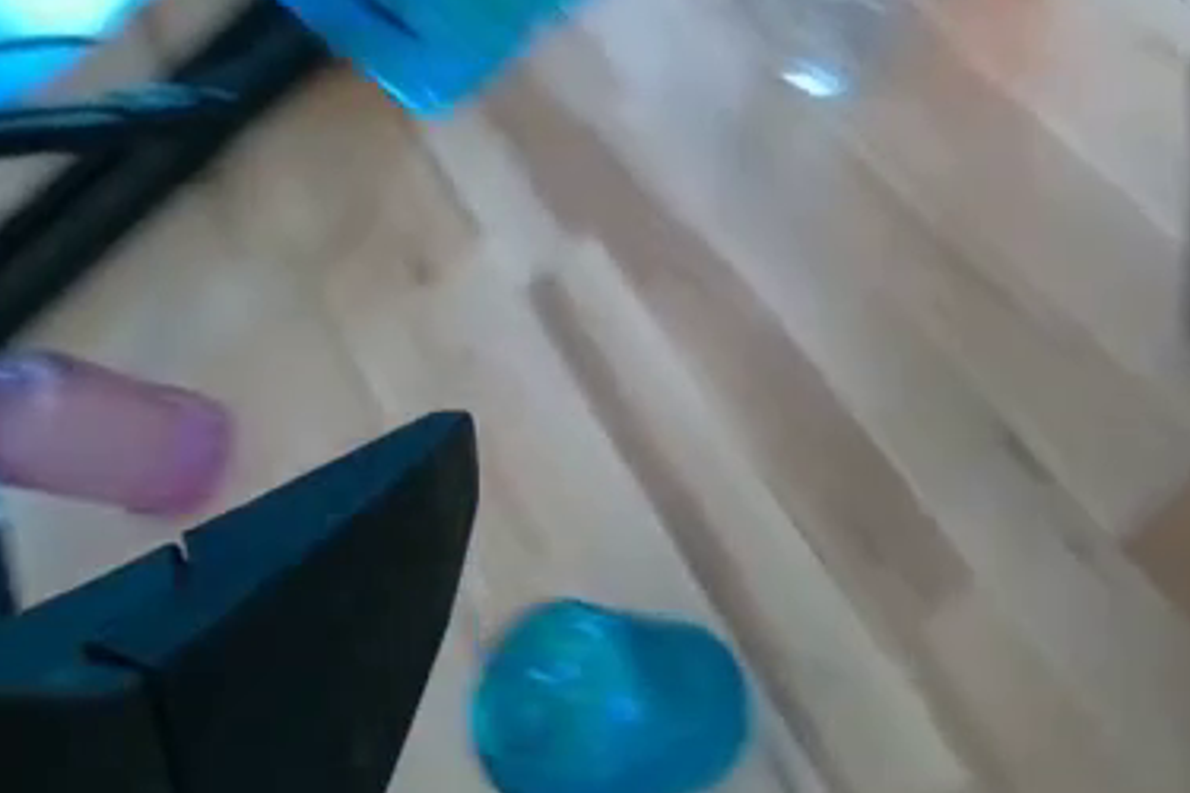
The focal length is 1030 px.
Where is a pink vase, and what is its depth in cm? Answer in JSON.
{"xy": [103, 436], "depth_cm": 46.5}
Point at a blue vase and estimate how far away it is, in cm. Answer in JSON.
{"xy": [610, 702], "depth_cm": 30.5}
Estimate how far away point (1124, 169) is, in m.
0.400
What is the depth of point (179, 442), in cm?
49.6
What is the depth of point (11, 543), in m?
0.550
